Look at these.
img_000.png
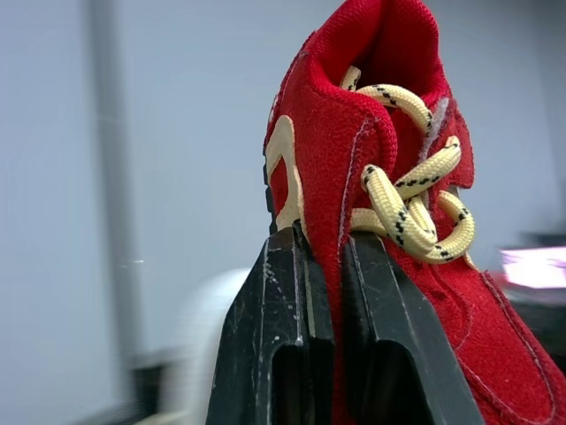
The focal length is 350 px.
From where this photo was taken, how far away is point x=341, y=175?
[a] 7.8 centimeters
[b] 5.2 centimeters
[a] 7.8 centimeters
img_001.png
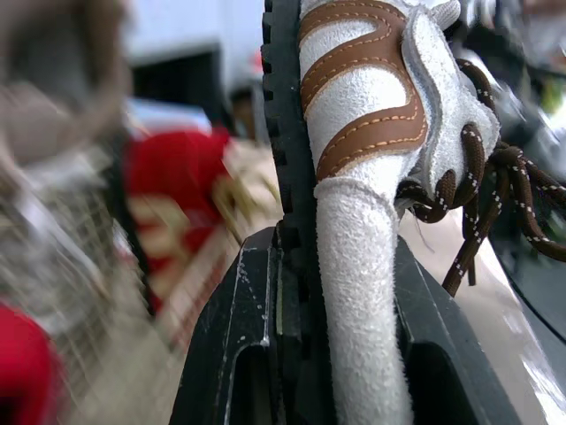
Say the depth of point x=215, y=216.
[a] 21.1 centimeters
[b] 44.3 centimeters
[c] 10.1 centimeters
[a] 21.1 centimeters
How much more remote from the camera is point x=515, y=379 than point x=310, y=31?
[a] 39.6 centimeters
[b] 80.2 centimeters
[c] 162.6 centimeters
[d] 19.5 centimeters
[d] 19.5 centimeters
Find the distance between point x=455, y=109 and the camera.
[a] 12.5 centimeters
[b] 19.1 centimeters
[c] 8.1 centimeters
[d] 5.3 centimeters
[c] 8.1 centimeters
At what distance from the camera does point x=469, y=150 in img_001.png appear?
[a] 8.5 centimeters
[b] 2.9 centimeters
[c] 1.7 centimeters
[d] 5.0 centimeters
[a] 8.5 centimeters
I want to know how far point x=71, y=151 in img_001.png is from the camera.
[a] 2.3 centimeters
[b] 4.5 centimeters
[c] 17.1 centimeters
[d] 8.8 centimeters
[c] 17.1 centimeters
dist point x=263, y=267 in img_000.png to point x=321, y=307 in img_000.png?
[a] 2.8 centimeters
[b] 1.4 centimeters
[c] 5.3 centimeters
[b] 1.4 centimeters
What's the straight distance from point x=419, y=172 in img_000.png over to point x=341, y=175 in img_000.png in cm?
1.9 centimeters
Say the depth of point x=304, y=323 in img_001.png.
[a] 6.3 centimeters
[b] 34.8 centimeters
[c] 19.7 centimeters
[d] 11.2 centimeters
[a] 6.3 centimeters
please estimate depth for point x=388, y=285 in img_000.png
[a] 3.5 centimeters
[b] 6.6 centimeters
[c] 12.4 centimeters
[b] 6.6 centimeters
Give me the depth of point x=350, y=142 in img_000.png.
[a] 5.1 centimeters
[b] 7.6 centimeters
[b] 7.6 centimeters
